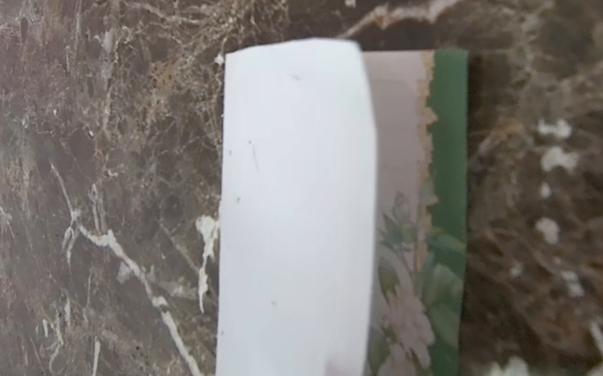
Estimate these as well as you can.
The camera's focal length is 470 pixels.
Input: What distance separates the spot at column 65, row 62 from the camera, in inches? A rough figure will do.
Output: About 10 inches.
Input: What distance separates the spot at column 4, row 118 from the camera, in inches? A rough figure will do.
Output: About 14 inches.
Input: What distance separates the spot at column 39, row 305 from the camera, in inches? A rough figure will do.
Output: About 12 inches.
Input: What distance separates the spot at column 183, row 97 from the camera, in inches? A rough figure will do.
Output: About 7 inches.
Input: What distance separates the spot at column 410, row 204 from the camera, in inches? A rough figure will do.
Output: About 4 inches.
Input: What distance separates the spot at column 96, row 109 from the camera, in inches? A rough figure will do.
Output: About 9 inches.
